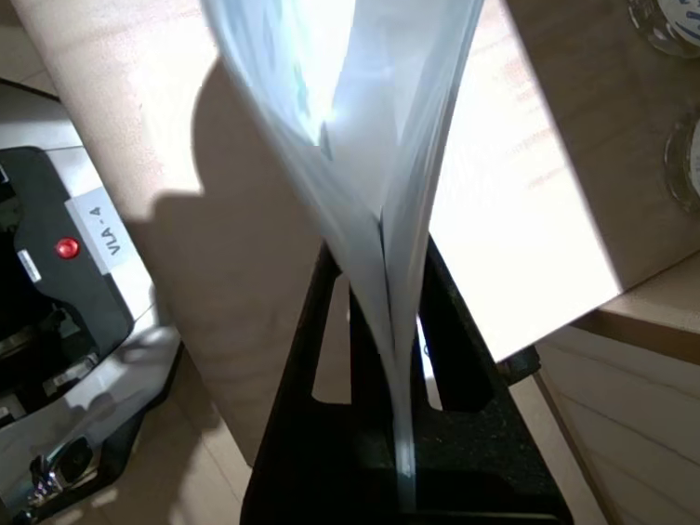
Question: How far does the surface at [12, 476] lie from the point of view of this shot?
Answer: About 716mm

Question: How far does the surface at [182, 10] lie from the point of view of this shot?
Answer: About 254mm

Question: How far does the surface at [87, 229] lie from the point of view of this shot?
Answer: About 728mm

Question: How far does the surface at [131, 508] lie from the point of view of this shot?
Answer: About 1009mm

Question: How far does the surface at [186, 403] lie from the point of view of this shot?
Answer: About 1015mm

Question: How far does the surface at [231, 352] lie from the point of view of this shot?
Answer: About 274mm

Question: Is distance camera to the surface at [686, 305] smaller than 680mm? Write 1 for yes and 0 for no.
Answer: 1

